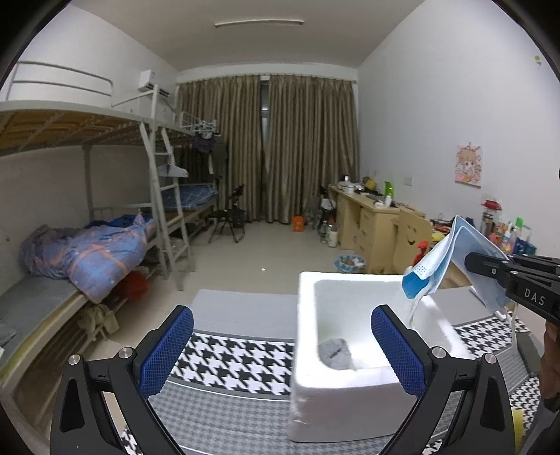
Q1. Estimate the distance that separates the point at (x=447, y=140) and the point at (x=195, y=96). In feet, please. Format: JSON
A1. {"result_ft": 13.0}

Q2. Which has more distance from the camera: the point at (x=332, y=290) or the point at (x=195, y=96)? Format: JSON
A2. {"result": "point at (x=195, y=96)"}

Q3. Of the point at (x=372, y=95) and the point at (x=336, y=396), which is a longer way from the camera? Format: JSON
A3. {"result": "point at (x=372, y=95)"}

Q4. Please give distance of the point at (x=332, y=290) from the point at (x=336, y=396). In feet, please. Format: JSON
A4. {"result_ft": 0.5}

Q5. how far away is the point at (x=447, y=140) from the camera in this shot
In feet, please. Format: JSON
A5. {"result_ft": 4.2}

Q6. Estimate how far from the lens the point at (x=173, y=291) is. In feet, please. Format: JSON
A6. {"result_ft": 5.7}

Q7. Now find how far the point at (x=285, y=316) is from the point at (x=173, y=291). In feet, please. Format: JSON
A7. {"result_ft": 5.4}

